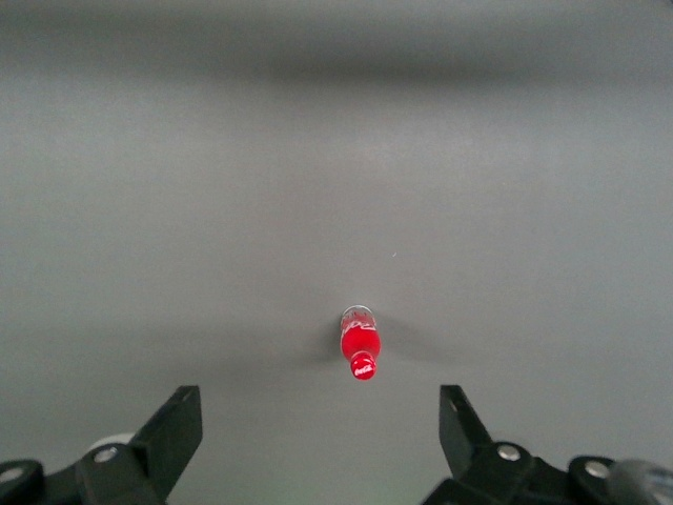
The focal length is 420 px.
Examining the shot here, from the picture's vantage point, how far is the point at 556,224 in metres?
0.618

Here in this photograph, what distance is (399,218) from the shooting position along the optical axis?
0.620 metres

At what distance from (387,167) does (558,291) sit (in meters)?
0.321

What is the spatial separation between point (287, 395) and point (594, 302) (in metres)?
0.493

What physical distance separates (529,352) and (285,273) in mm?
397

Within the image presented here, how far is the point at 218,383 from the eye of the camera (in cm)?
65.7

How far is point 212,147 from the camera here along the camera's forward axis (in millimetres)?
605

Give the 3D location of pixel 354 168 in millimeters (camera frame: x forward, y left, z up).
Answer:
(610, -17, 118)

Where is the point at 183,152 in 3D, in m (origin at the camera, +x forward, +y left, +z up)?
(0.605, 0.231, 0.141)

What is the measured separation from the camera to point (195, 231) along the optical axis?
2.039ft

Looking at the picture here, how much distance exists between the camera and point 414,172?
61.0cm

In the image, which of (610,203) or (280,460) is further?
(280,460)

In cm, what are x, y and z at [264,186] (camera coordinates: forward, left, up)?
(61.3, 11.5, 9.2)

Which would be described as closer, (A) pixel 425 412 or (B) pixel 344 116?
(B) pixel 344 116

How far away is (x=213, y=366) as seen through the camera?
65.2 centimetres

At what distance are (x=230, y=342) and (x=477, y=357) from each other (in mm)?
384

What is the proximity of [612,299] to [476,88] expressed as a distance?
0.377 meters

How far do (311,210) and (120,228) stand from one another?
28.5 cm

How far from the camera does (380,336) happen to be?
64.3cm

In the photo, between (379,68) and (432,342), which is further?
(432,342)

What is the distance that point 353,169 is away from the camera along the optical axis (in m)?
0.611
